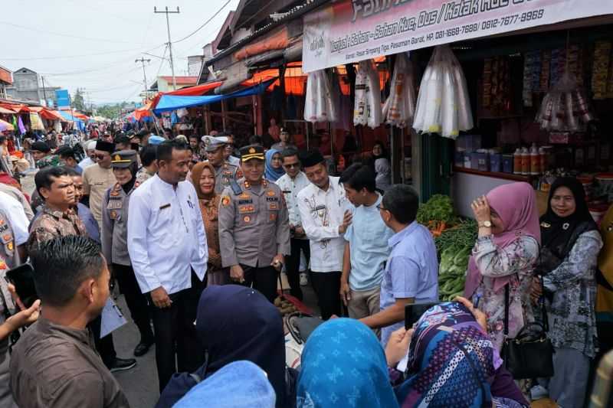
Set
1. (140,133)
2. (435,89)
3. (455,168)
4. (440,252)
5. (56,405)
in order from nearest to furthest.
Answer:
(56,405) < (435,89) < (440,252) < (455,168) < (140,133)

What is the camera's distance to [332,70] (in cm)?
616

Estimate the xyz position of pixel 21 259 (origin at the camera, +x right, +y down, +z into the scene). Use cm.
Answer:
(-222, 43, 355)

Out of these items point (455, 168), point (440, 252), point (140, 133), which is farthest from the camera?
point (140, 133)

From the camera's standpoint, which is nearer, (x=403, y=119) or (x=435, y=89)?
(x=435, y=89)

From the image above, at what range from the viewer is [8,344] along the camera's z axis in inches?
101

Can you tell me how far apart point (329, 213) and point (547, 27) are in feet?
7.68

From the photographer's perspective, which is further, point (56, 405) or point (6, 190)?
point (6, 190)

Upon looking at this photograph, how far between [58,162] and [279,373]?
653 centimetres

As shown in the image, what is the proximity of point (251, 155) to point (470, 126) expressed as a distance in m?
1.92

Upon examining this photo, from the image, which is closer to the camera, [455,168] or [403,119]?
[403,119]

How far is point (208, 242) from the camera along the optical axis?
4.48 m

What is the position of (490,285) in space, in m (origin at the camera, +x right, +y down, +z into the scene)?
(1.16, 0.51, 2.88)

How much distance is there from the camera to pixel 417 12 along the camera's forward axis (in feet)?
11.2

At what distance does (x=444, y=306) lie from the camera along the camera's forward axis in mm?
1788

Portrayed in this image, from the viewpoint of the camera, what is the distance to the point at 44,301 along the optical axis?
173cm

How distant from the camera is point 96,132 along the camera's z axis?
37.7m

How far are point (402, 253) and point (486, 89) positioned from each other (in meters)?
3.12

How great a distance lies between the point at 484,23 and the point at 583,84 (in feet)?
6.15

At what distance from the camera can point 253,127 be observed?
1305cm

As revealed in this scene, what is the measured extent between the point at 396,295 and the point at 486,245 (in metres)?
0.64

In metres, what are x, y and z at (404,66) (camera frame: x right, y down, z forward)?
(1.02, -1.42, 4.74)

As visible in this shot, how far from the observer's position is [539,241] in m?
2.84
